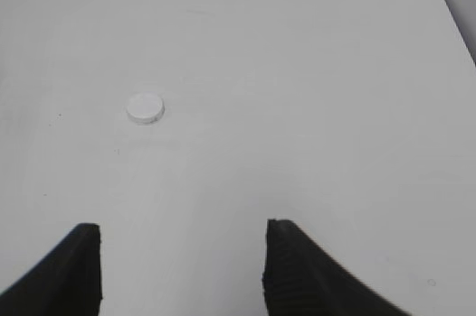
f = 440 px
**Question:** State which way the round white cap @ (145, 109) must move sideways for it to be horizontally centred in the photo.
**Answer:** right

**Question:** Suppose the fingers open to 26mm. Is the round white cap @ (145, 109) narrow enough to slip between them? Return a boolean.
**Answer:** False

